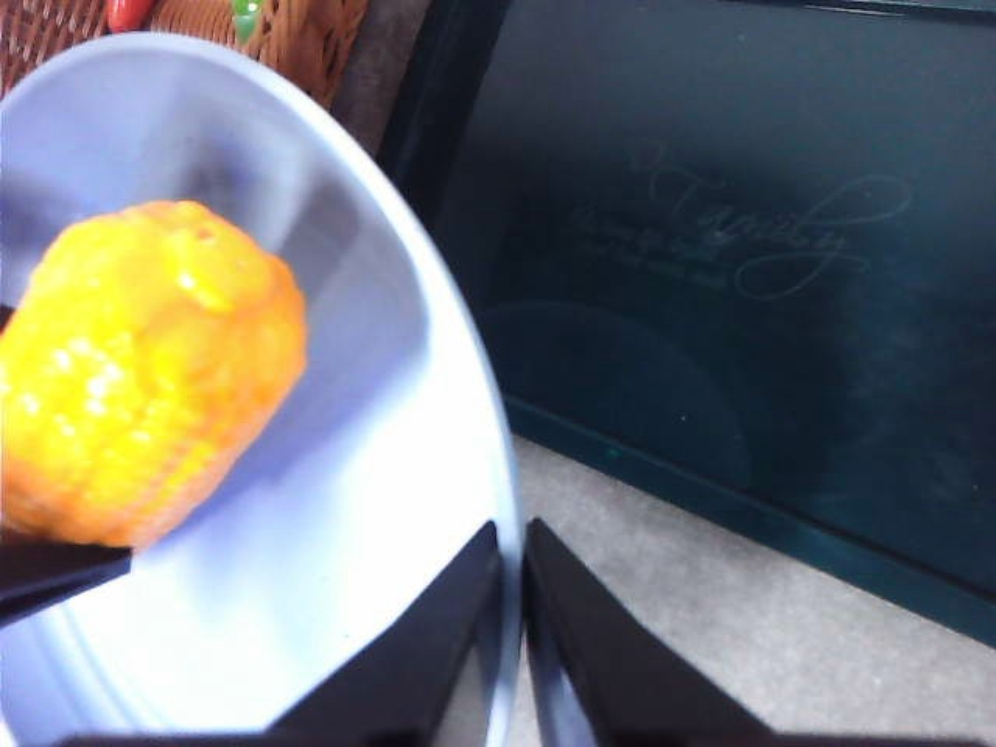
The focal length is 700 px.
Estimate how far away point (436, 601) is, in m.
0.09
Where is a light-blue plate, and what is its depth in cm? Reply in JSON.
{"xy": [391, 469], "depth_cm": 14.7}
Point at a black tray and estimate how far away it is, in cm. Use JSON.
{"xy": [732, 265], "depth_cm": 21.0}
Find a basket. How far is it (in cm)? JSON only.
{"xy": [298, 31], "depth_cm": 24.1}
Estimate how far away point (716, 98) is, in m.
0.22
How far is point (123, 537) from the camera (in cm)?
14.4
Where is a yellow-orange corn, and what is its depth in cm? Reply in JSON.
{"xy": [145, 372], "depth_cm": 12.1}
